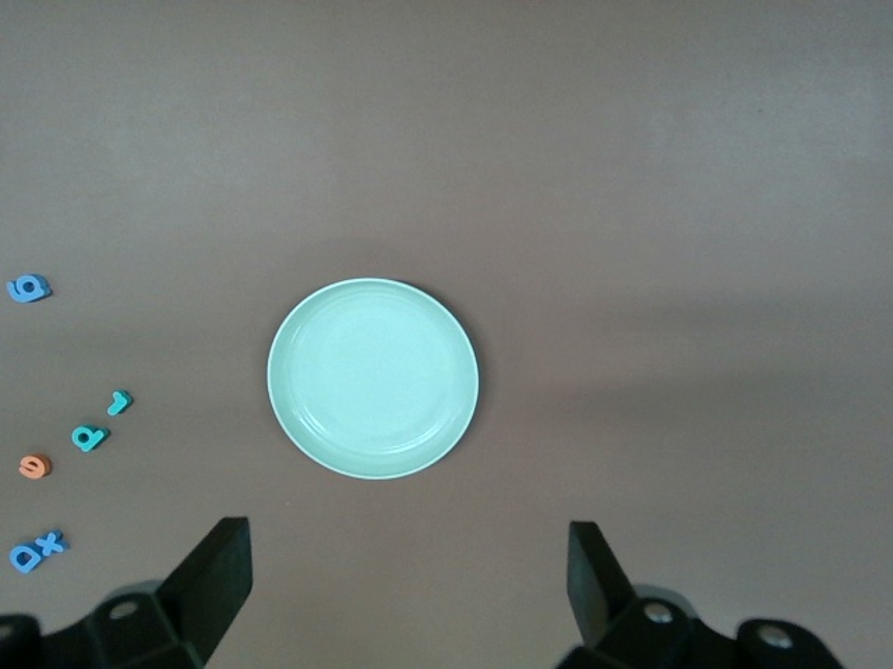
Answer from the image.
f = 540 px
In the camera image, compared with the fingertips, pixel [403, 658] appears lower.
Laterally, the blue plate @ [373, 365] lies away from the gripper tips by 60 millimetres to the left.
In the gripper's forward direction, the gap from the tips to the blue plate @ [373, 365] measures 364 millimetres.
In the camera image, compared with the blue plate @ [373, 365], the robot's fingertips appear lower.
